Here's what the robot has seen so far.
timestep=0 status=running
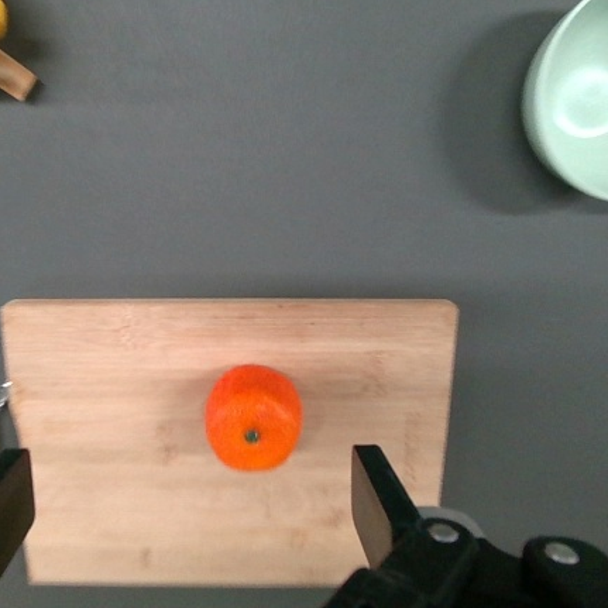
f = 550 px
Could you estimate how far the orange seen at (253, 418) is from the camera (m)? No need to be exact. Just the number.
0.35
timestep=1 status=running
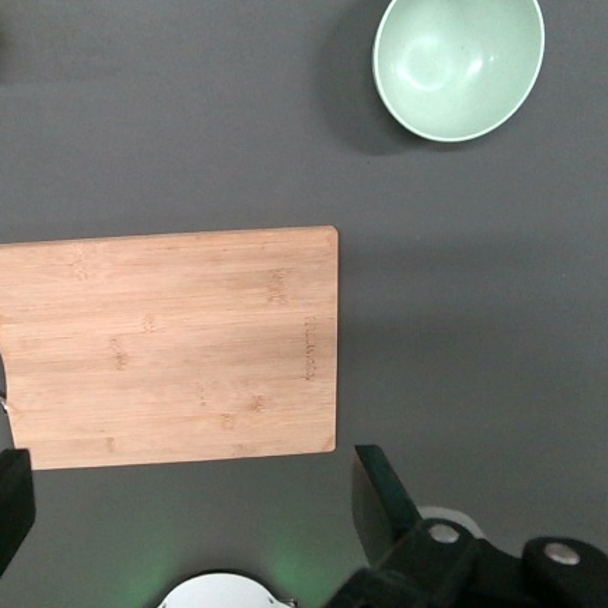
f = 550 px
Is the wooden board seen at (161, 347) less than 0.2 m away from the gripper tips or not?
No.
